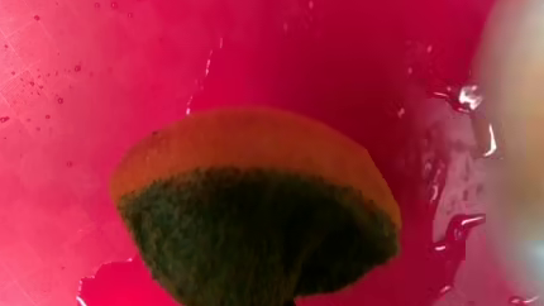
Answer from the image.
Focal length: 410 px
the yellow-green sponge at <256, 214> depth from viewpoint = 7.3 cm.
the point at <531, 82> minus the point at <184, 108> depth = 3.3 cm.
estimated depth of the point at <358, 41> = 17.1 cm.
the point at <122, 6> distance to camera = 14.5 cm.
the yellow-green sponge at <256, 214> to the point at <6, 281> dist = 13.0 cm.
range to the point at <233, 199> = 7.3 cm.
